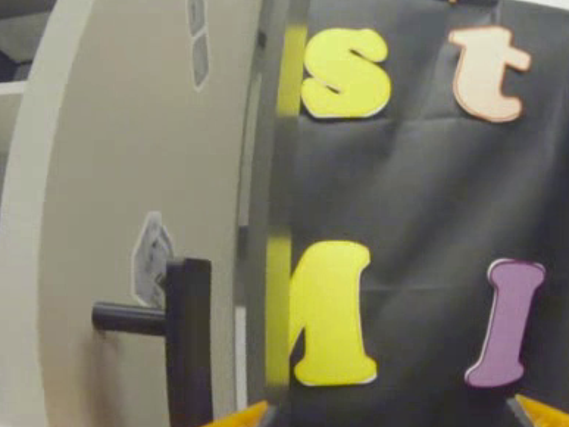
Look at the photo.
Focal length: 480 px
[request] Quick sanity check: the surface at 499,312 more than 37cm out from the camera?
a. No b. Yes
[reply] b
[request] Please tell me the depth of the surface at 549,66 as seen from the camera.
a. 200cm b. 89cm c. 134cm d. 298cm
[reply] b
[request] Estimate depth: the surface at 491,44.
a. 46cm b. 92cm c. 65cm
[reply] b
[request] Tell me how far into the scene the surface at 408,264 sits, measured from the camera.
a. 120cm b. 84cm
[reply] b
